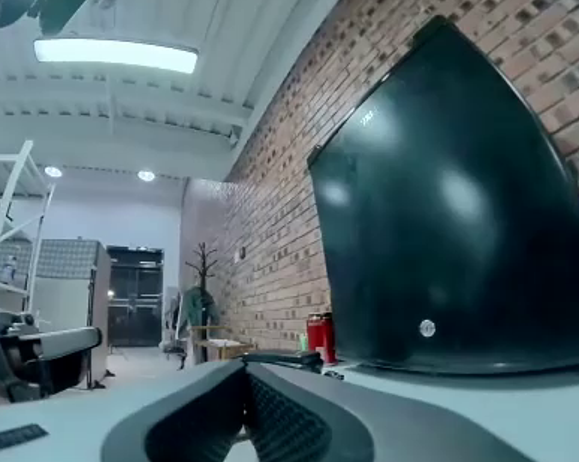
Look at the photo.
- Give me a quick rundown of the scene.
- Indoor workspace seen from low down on a white tabletop, with gripper fingers at the bottom edge. A big dark glossy panel stands on the right with small red items next to it. Further back there's a coat stand, a dark doorway and white shelving on the left.
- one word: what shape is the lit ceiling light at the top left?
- Rectangular
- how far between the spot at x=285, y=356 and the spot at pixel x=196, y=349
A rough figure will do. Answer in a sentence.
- From the spot at x=285, y=356 to the spot at pixel x=196, y=349 it is 2.0 meters.
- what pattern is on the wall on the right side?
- Brickwork in mixed tan and brown
